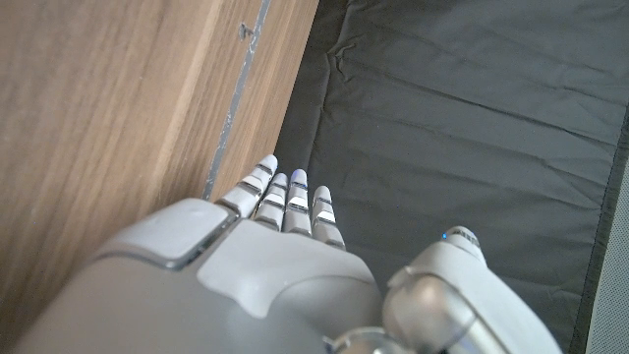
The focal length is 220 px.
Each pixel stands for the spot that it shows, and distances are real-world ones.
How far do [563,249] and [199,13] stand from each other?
2.894 feet

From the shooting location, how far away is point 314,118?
532mm

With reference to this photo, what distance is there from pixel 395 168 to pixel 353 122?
0.492 feet

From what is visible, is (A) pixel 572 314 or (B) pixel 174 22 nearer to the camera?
(B) pixel 174 22

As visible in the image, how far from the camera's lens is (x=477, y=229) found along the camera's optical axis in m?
0.56

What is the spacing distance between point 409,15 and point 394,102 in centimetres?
20.9

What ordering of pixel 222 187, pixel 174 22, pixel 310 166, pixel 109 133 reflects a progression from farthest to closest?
pixel 310 166
pixel 222 187
pixel 174 22
pixel 109 133

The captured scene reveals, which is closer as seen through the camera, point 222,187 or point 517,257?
point 222,187

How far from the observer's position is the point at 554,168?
0.57 metres

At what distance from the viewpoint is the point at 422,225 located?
1.800 ft

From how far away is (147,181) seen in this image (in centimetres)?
15.3

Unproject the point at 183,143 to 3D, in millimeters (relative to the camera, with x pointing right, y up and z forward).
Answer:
(-111, 32, 179)

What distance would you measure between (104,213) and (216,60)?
0.14 metres

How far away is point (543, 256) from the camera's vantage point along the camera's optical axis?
1.869ft

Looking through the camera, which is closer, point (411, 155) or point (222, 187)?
point (222, 187)

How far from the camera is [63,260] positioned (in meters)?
0.11

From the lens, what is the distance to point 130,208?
144 millimetres

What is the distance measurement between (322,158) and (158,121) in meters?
0.40

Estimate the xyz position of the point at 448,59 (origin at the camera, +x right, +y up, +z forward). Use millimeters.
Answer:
(333, 296, 558)

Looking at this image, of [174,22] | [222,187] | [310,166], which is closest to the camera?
[174,22]

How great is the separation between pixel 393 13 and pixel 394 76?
0.15m

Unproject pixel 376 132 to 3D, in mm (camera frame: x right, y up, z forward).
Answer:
(146, 121, 543)

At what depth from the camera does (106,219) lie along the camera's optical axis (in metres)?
0.13
